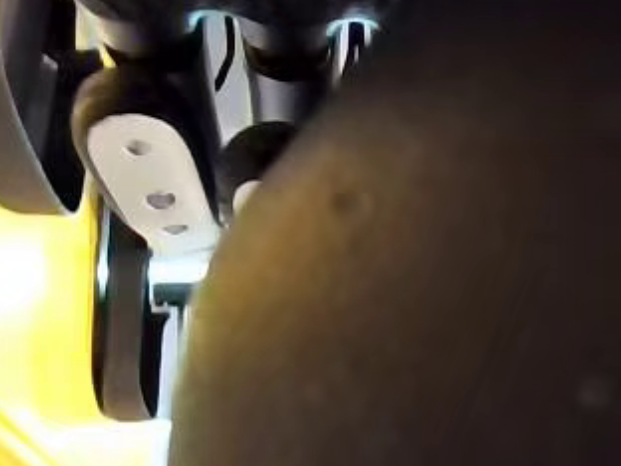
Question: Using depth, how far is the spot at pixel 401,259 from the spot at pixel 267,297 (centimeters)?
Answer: 1.8 cm

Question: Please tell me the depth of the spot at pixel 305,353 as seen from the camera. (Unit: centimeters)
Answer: 6.3 cm

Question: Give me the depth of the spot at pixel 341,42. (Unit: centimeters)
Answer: 10.8 cm

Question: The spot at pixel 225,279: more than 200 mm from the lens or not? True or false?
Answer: false

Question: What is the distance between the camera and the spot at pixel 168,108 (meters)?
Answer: 0.107 m

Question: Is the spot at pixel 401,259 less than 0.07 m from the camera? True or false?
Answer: true

